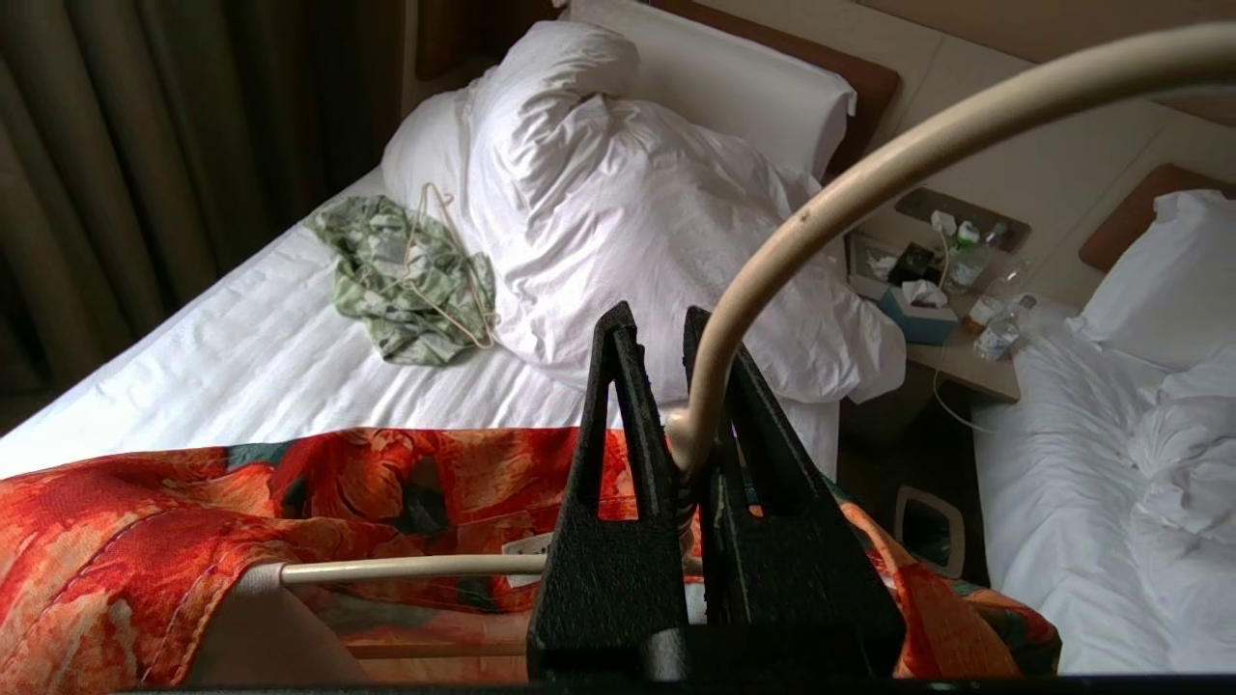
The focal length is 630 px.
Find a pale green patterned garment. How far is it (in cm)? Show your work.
Pixel: (388, 266)
Opposite edges: (334, 302), (466, 256)
Size in pixels = √((466 − 334)² + (302 − 256)²) = 140 px
Real size ≈ 25.2 cm
Distance = focal length × real size ÷ size in pixels = 630 × 25.2 ÷ 140 = 113.4 cm
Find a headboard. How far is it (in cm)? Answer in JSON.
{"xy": [1169, 180], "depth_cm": 149.7}
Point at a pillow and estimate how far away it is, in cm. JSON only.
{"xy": [1161, 310], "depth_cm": 153.5}
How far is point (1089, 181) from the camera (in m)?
1.562
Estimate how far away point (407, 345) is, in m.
1.114
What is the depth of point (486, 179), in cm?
114.8
